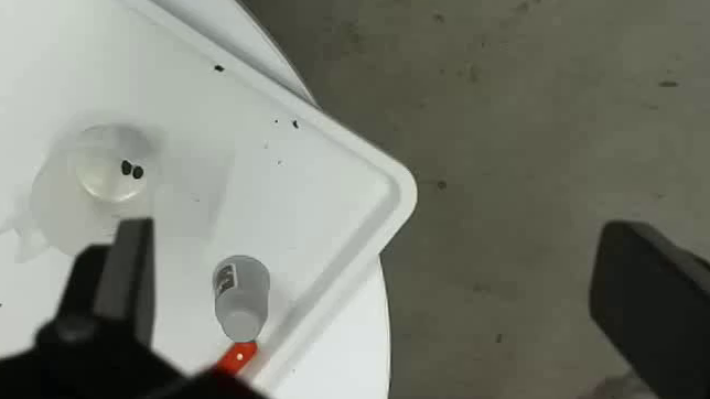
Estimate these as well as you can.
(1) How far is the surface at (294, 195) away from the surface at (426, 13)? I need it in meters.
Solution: 0.778 m
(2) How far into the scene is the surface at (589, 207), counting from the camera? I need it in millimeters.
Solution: 1470 mm
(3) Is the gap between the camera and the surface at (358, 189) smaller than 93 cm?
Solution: yes
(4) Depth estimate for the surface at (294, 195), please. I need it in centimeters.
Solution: 61.6 cm
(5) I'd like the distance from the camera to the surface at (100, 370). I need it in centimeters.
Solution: 10.4 cm
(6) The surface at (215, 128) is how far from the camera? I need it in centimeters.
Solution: 59.0 cm
